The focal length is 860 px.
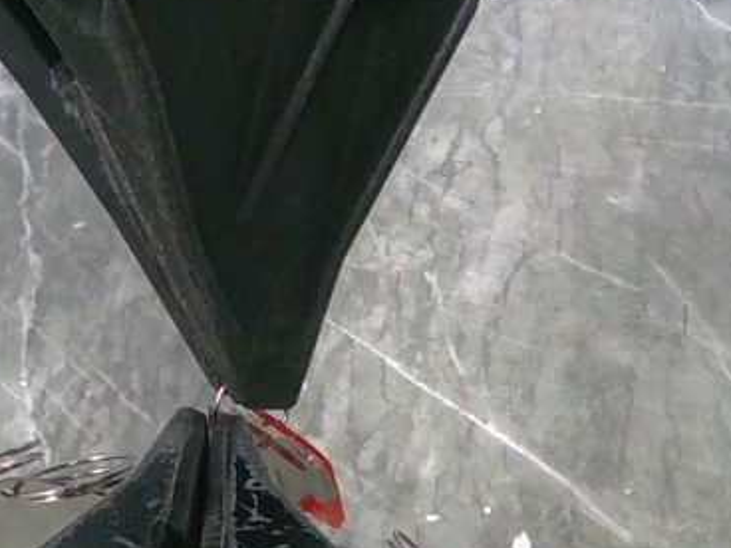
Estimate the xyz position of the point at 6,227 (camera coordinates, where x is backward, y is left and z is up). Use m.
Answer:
(-0.372, 0.162, 0.021)

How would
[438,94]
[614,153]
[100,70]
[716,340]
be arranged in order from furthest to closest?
1. [438,94]
2. [614,153]
3. [716,340]
4. [100,70]

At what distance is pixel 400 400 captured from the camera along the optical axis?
30.6 centimetres

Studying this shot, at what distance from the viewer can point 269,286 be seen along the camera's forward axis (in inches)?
5.48

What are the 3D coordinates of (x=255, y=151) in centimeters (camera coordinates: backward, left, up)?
(-12.9, 1.7, 1.8)

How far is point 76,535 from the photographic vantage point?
3.41 inches

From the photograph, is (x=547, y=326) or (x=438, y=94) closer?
(x=547, y=326)

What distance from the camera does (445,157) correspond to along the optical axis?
1.216 feet

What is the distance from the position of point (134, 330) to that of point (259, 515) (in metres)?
0.252

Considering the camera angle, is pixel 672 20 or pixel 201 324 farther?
pixel 672 20

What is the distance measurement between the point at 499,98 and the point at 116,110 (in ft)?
0.974

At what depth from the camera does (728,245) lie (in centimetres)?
33.4

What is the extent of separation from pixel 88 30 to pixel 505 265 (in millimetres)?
251

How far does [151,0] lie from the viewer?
0.365 ft

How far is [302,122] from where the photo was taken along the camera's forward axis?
13.4 centimetres

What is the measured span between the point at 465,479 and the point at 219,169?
19.0 cm

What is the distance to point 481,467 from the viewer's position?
11.40 inches

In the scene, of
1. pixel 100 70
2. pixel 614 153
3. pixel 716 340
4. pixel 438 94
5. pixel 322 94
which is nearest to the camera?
pixel 100 70

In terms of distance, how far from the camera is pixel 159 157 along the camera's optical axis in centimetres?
11.3

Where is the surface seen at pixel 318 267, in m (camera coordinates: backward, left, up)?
(-0.145, 0.008, 0.001)

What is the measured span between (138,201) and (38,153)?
0.305 meters

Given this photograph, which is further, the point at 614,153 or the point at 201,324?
the point at 614,153

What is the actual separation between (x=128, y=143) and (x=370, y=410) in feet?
0.672
